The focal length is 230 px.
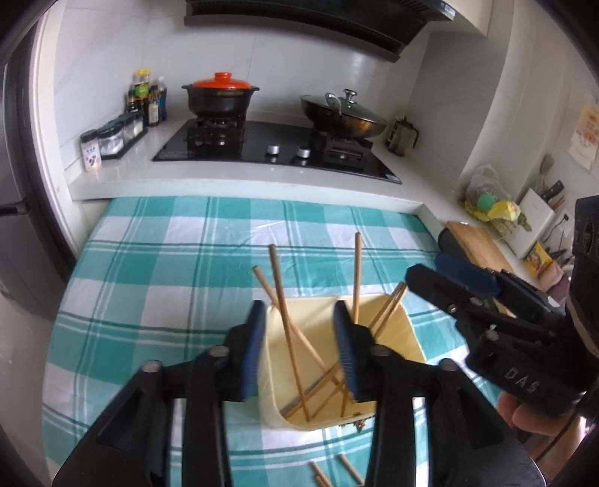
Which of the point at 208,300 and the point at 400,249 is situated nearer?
the point at 208,300

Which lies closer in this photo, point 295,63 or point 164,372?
point 164,372

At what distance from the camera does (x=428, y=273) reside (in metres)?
0.120

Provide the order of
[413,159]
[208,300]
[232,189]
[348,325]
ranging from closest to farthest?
1. [348,325]
2. [208,300]
3. [232,189]
4. [413,159]

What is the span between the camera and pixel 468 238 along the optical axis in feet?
1.669

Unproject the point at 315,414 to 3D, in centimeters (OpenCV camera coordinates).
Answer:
(2.3, 21.0, 23.6)

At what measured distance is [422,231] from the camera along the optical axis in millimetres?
610

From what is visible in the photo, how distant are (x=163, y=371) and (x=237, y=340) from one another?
35 mm

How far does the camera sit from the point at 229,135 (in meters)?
0.636

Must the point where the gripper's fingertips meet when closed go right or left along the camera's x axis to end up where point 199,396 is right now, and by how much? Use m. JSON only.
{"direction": "left", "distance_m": 0.031}

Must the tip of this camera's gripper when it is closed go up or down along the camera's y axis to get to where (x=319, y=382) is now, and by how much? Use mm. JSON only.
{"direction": "down", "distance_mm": 137}

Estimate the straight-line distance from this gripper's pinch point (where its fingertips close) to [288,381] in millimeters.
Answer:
201

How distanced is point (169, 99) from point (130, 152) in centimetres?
41.3

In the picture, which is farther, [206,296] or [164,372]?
[206,296]

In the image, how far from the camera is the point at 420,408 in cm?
25.6

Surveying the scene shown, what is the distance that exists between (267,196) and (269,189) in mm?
20

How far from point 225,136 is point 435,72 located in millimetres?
969

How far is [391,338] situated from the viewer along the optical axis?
0.240m

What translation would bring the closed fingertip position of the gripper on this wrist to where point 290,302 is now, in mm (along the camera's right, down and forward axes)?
(-7, 19, 91)

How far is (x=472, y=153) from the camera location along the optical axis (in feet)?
2.010

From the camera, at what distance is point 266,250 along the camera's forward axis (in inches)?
17.18

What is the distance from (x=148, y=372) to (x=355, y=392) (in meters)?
0.076

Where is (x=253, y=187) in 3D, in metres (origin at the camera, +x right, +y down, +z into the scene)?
(-0.101, -0.139, 0.511)

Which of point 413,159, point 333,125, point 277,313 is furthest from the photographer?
point 413,159

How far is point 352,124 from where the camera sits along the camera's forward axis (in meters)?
0.615

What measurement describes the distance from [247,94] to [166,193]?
39.3cm

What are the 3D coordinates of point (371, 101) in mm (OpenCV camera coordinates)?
(349, -696, 902)
